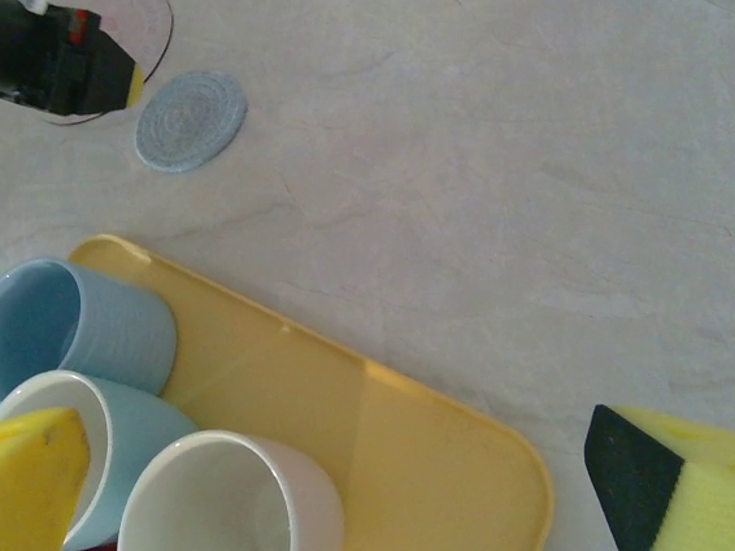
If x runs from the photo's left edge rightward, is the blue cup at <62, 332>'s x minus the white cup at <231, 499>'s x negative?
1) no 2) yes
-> 2)
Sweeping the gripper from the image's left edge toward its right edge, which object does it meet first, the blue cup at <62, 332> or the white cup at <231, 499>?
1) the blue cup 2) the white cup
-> 1)
